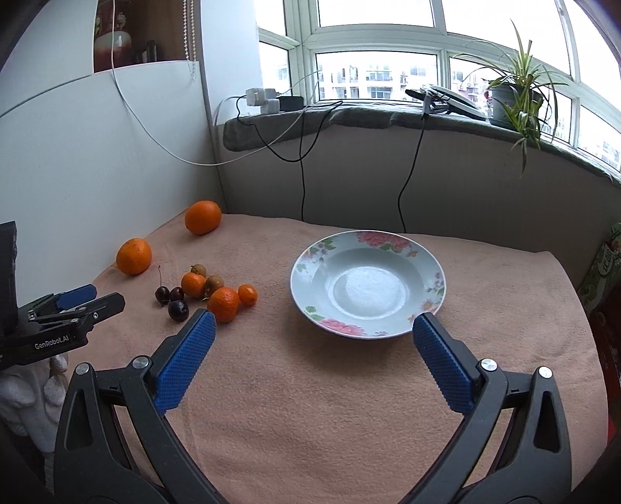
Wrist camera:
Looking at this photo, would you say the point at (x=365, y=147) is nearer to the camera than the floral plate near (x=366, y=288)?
no
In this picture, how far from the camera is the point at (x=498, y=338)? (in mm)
~190 mm
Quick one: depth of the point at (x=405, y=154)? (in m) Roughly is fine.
~0.43 m
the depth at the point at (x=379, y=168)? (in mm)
~462 mm
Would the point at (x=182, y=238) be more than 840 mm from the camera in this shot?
no
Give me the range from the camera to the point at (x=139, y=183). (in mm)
~394 mm
